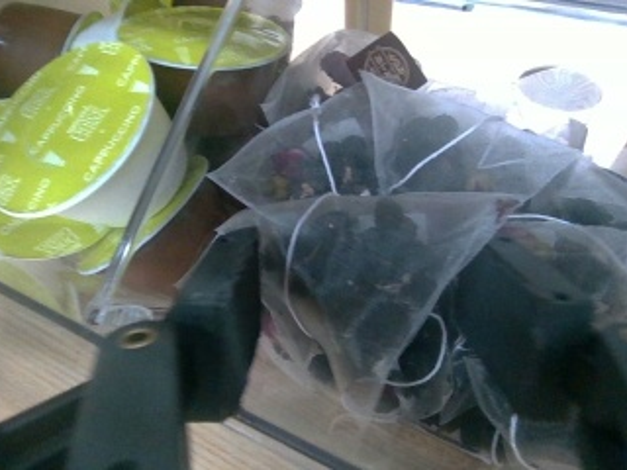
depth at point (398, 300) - 4 inches
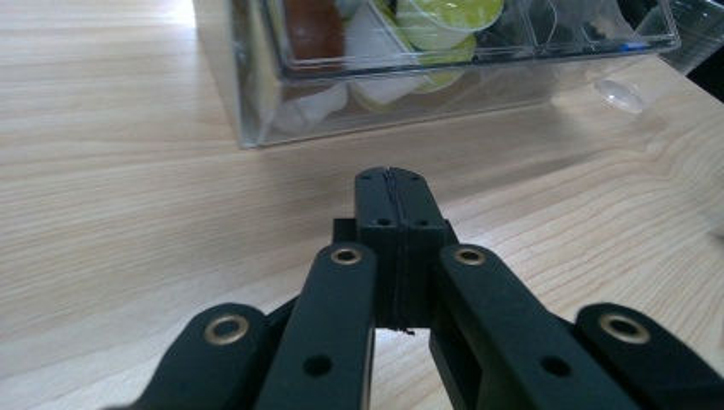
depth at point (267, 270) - 7 inches
